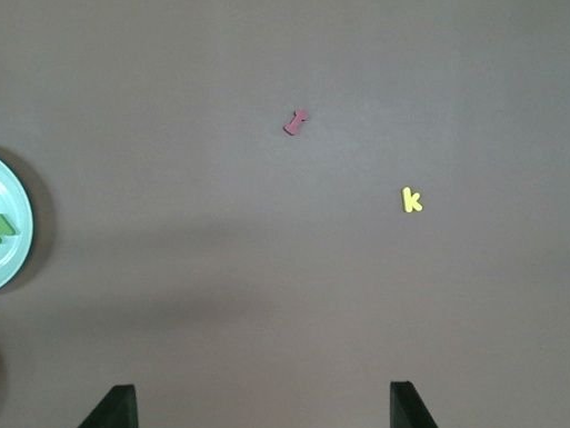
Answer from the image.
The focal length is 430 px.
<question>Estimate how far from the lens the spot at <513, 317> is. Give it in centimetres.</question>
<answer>59.8 cm.</answer>
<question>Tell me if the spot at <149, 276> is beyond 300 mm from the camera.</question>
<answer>Yes.</answer>
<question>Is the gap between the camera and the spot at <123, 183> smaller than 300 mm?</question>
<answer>No.</answer>
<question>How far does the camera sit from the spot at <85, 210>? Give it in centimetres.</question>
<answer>56.1 cm.</answer>
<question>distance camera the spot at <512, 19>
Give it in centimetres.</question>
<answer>56.9 cm.</answer>
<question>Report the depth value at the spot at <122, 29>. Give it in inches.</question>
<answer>21.6 in.</answer>
